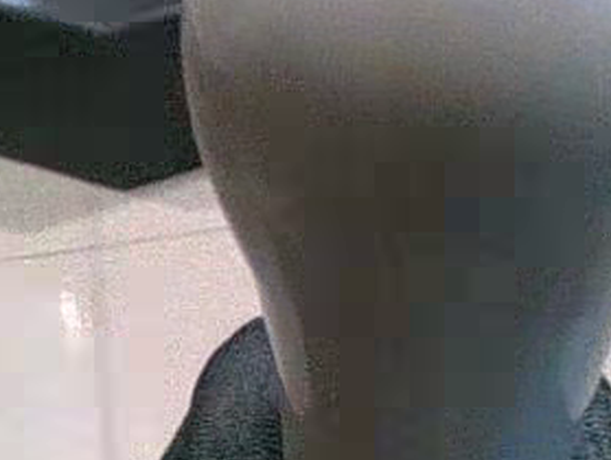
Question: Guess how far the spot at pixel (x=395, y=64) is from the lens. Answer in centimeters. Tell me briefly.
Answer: 6.0cm, roughly.

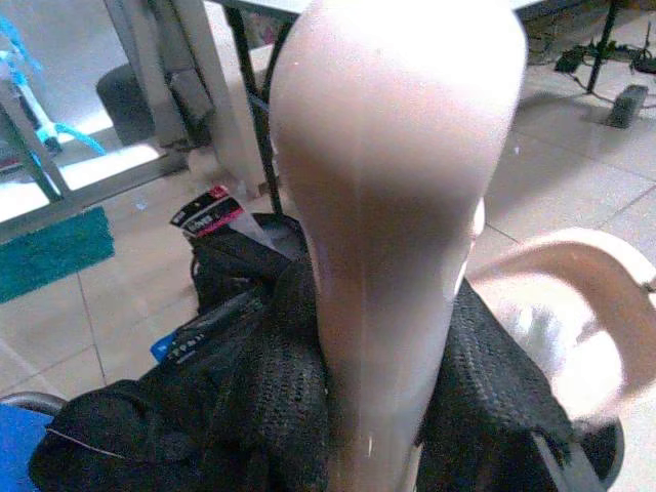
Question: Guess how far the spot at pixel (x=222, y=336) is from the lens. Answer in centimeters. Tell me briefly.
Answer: 76.6cm, roughly.

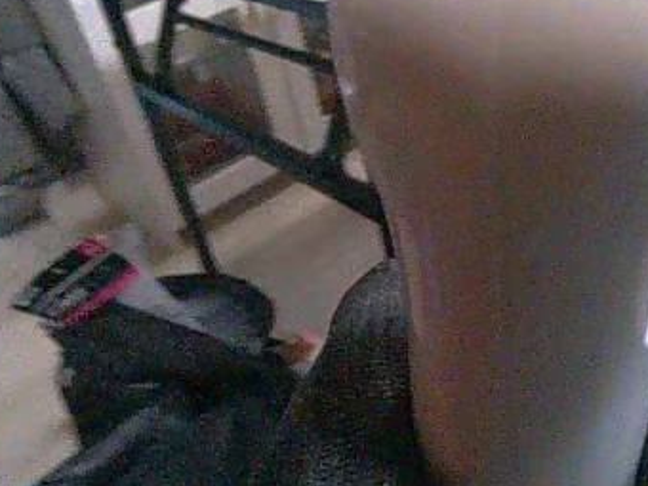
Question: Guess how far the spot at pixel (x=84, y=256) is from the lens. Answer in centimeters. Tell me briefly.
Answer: 94.9cm, roughly.

